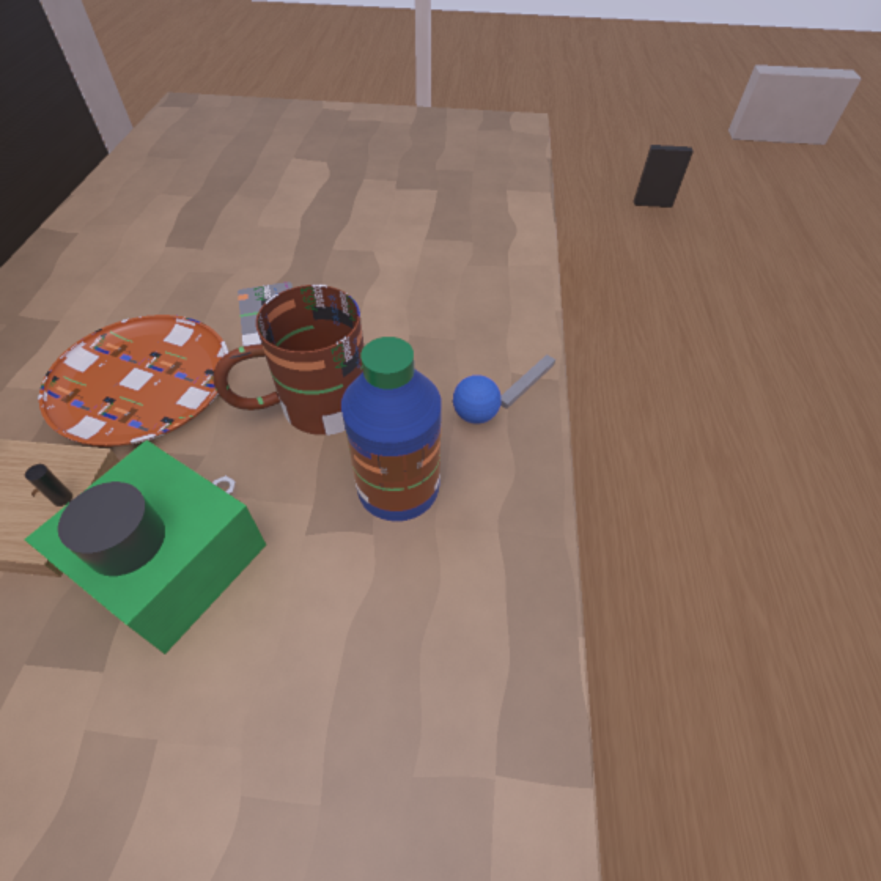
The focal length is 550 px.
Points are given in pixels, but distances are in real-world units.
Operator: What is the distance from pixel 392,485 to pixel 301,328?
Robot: 17.0 cm.
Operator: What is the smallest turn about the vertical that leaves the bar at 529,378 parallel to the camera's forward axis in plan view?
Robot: 40 degrees.
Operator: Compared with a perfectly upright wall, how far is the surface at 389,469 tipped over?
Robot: 0 degrees.
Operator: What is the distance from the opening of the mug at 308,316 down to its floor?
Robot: 8.8 cm.
